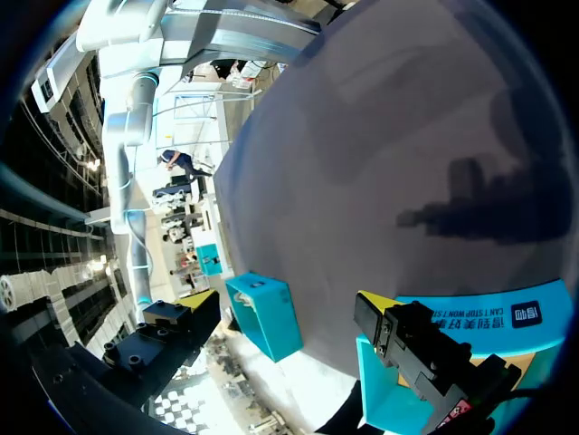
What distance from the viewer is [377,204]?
327 millimetres

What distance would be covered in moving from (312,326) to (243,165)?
0.68 meters

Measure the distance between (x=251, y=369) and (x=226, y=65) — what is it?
27.966ft

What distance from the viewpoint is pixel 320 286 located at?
0.50 metres

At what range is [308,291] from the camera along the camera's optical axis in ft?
1.82

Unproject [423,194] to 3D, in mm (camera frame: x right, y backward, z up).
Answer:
(218, -249, 44)

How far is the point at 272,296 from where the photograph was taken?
0.61m

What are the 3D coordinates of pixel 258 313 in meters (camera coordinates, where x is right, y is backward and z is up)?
(-0.097, -0.573, -0.299)

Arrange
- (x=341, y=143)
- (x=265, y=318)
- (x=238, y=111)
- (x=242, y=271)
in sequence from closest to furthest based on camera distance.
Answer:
1. (x=341, y=143)
2. (x=265, y=318)
3. (x=242, y=271)
4. (x=238, y=111)

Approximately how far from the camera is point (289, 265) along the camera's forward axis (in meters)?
0.61

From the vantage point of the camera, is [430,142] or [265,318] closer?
[430,142]

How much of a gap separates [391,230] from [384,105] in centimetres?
22.9

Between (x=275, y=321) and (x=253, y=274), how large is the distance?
320mm

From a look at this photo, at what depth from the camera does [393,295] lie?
320mm

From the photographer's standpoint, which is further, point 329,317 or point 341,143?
point 329,317

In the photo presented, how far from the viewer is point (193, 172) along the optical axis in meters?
3.22

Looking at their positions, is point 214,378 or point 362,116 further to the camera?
point 214,378

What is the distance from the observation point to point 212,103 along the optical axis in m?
2.92

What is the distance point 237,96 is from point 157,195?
2721 mm

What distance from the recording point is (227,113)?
2800mm

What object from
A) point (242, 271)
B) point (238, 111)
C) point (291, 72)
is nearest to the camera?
point (291, 72)

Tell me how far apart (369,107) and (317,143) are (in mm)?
157

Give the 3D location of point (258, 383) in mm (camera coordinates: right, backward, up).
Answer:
(-1198, -5625, -6554)
